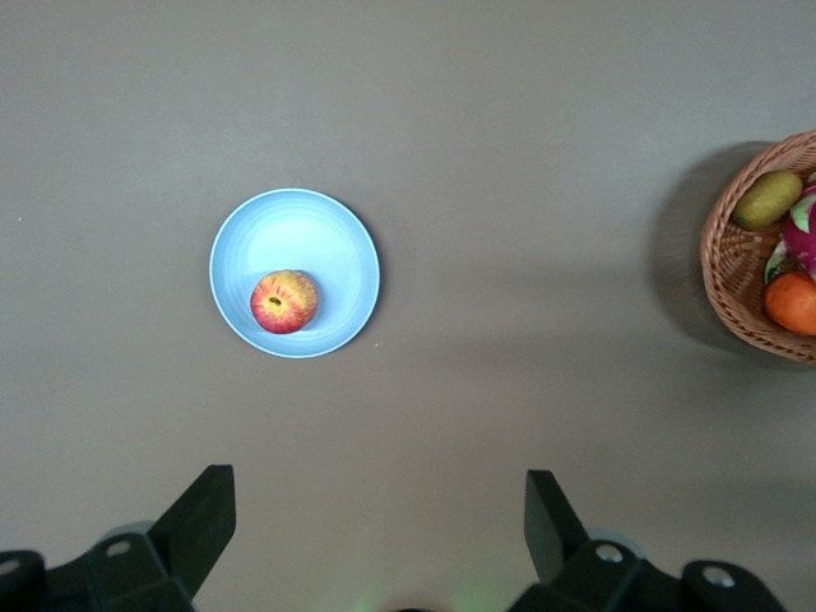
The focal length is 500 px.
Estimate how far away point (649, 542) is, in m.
0.66
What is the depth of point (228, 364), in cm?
62.2
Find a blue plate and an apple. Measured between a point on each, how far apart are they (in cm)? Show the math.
Blue plate: at (319, 250), depth ≈ 58.7 cm
Apple: at (286, 301), depth ≈ 54.0 cm
Difference across the image ≈ 6.7 cm
Depth difference = 58.7 - 54.0 = 4.7 cm
Total distance = sqrt(difference across the image^2 + depth difference^2) = sqrt(6.7^2 + 4.7^2) = 8.2 cm
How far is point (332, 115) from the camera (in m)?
0.56
